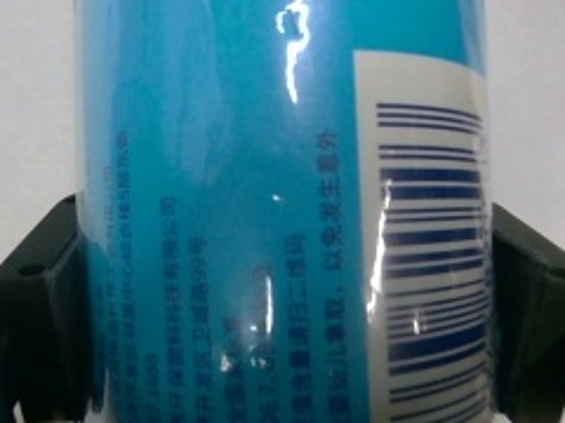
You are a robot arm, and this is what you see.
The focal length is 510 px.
### Depth of the dark barcode from the viewer?
5.8 cm

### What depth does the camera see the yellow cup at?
can't see any yellow cup

### Say whether pixel <17, 130> is located less than 4.5 cm from the camera that shot this.
no

